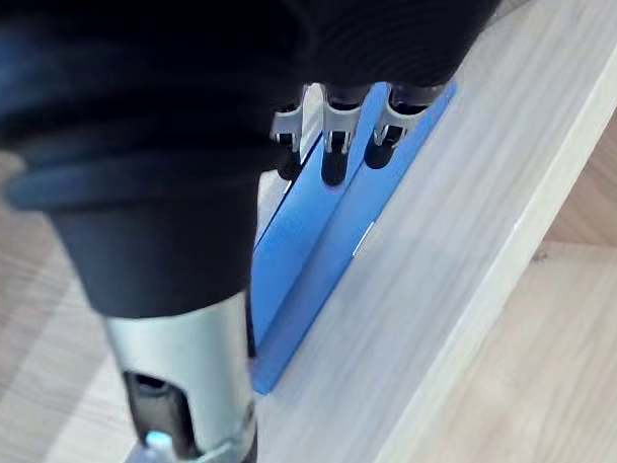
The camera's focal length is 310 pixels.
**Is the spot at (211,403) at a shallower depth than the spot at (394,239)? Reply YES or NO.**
YES.

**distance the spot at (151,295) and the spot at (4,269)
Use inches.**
17.6 in.

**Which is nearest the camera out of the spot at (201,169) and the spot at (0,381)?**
The spot at (201,169).

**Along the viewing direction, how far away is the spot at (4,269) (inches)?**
13.9 in.

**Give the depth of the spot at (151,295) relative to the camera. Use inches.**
2.6 in.

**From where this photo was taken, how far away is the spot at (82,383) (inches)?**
15.7 in.

